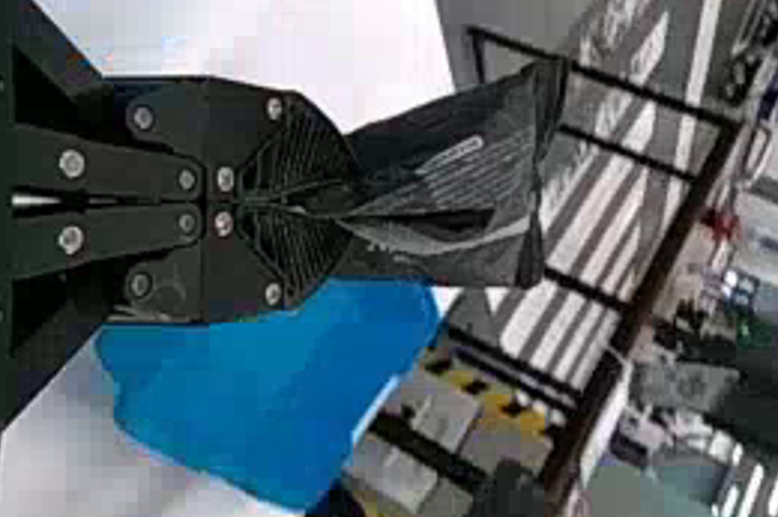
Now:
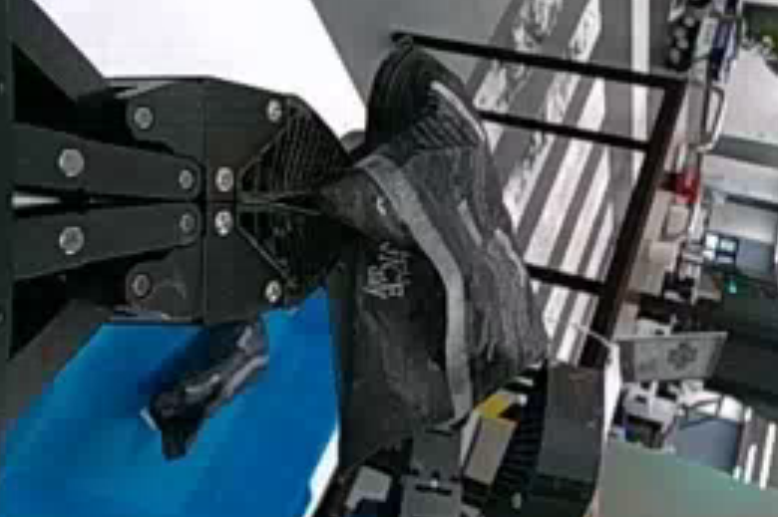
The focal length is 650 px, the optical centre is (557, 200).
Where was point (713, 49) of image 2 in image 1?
[769, 89]
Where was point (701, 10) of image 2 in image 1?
[764, 49]
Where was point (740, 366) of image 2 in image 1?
[742, 407]
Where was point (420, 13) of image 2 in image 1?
[498, 11]
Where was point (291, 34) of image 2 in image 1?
[414, 38]
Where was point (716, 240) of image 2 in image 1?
[736, 278]
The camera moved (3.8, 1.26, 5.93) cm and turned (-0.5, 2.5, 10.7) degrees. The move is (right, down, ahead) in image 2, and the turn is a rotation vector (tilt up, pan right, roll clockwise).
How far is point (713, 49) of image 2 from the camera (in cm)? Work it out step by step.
In image 1: (769, 89)
Lens distortion: small
Corrected for the turn = (769, 89) rotated by (0.5, -2.5, -10.7) degrees = (714, 50)
Shift in x = 714 - 713 = 1 px, too small to triangulate
Estimated depth ~ 804.2 cm
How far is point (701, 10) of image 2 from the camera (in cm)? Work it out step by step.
In image 1: (764, 49)
Lens distortion: small
Corrected for the turn = (764, 49) rotated by (0.5, -2.5, -10.7) degrees = (702, 12)
Shift in y = 12 - 10 = 2 px, too small to triangulate
Estimated depth ~ 801.6 cm
